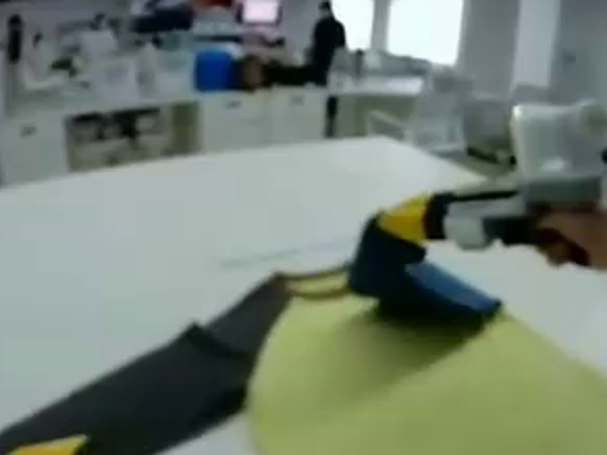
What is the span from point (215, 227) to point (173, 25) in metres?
6.256

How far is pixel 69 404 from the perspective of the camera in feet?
1.201

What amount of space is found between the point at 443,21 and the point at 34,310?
6.571m

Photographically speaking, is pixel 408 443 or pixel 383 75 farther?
pixel 383 75

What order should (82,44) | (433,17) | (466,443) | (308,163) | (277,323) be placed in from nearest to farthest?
(466,443), (277,323), (308,163), (82,44), (433,17)

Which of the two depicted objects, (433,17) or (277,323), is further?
(433,17)

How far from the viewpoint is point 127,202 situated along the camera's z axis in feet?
2.807

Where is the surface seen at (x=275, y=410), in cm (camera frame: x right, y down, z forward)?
(-2.9, 16.7, 38.1)

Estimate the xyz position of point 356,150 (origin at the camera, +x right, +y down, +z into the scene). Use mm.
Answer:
(150, -223, 1260)

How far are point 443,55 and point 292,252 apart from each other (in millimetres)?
6153

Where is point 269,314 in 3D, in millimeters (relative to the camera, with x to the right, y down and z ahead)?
(-42, 103, 518)

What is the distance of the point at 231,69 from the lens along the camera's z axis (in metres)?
2.528

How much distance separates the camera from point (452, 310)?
1.743 feet

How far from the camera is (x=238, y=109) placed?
247.2 centimetres

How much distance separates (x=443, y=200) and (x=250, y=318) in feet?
0.904

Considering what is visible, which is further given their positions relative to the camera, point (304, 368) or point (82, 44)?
point (82, 44)

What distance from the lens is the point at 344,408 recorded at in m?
0.385

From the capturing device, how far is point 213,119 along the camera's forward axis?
2.444 metres

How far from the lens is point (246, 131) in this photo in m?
2.549

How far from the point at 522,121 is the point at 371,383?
28.4cm

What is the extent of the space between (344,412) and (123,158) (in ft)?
13.050

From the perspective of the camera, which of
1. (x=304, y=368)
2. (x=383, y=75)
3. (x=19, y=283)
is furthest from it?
(x=383, y=75)

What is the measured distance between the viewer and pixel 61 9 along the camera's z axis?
5.712 meters
